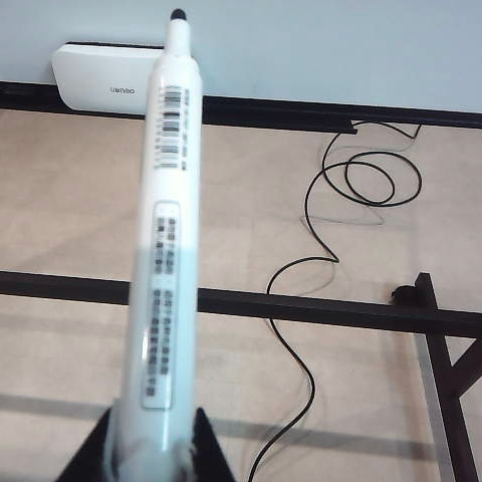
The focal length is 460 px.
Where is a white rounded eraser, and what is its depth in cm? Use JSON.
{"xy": [108, 78], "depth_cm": 41.3}
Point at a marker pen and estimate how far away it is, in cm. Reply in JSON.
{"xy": [167, 201], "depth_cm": 10.5}
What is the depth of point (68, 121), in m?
1.596
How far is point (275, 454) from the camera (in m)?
0.869
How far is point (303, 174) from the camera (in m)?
1.386
